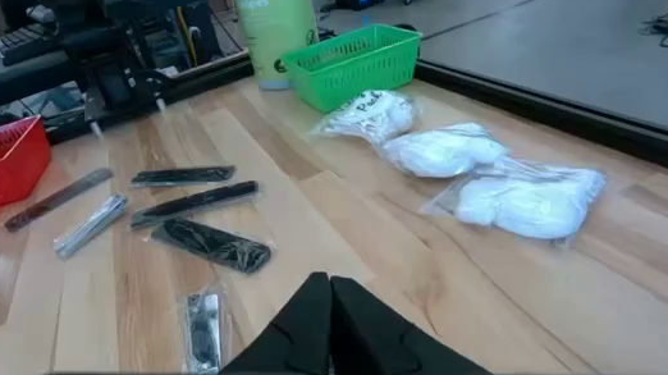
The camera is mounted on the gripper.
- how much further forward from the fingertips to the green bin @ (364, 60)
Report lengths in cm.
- Ignoring sideways offset, the green bin @ (364, 60) is ahead of the fingertips along the gripper's axis by 42.1 cm.
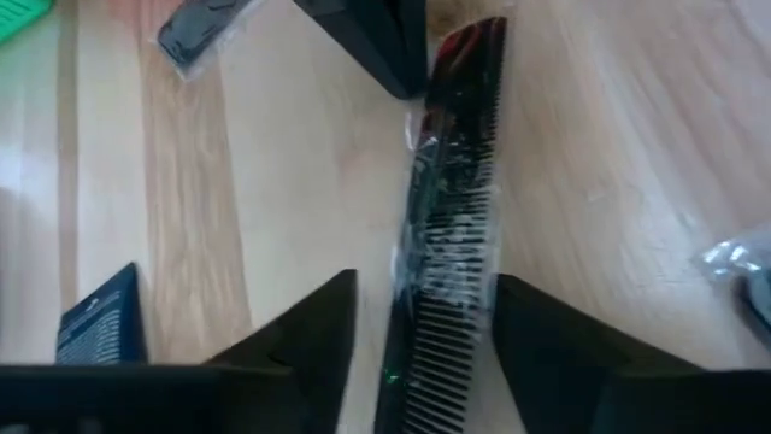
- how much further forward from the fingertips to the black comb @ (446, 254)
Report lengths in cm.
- Ignoring sideways offset, the black comb @ (446, 254) is ahead of the fingertips along the gripper's axis by 0.6 cm.
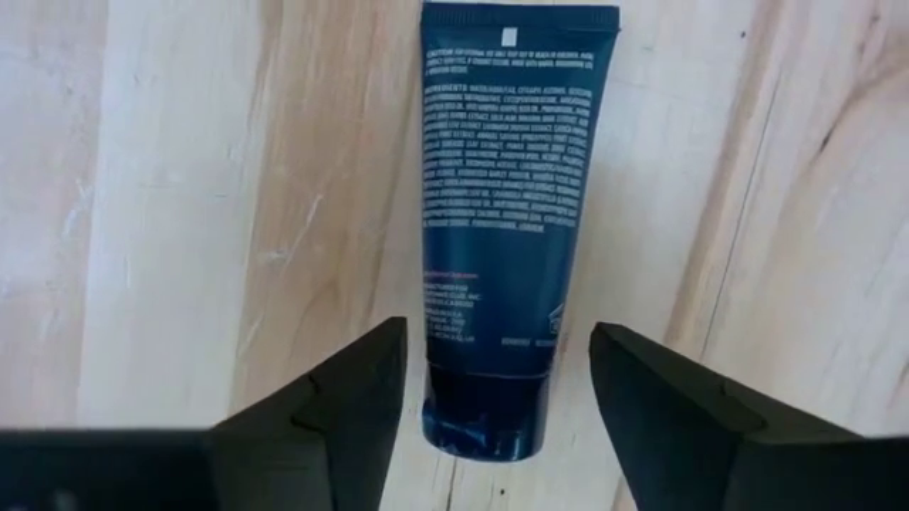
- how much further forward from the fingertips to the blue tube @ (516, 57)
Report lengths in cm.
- Ignoring sideways offset, the blue tube @ (516, 57) is ahead of the fingertips along the gripper's axis by 1.0 cm.
